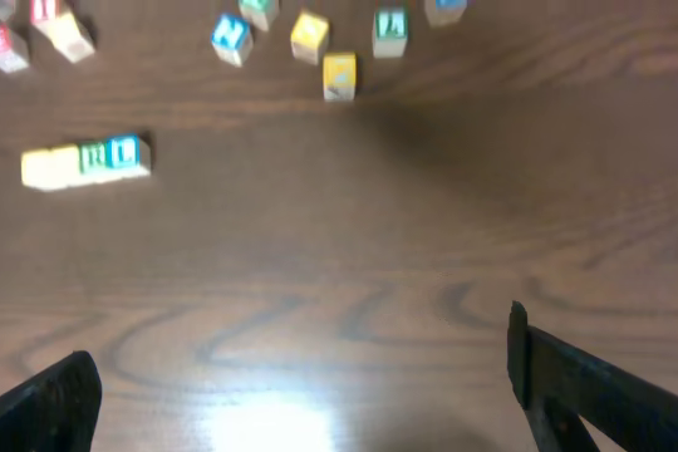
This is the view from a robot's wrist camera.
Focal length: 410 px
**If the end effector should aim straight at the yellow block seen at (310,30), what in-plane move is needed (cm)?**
Jog 1.6 centimetres to the right and 7.8 centimetres up.

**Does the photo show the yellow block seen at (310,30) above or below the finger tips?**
In the photo, the yellow block seen at (310,30) is above the finger tips.

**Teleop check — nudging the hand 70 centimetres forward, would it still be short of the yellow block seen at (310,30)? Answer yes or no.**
no

